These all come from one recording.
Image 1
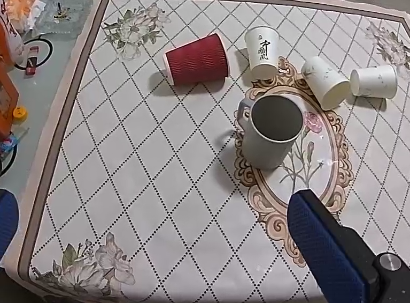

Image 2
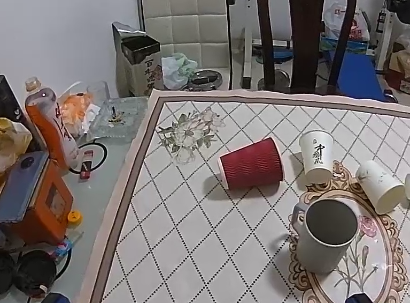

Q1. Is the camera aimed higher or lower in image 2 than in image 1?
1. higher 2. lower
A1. 1

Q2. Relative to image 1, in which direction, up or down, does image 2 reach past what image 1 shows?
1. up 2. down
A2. 1

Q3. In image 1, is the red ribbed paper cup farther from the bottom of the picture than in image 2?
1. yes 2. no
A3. 1

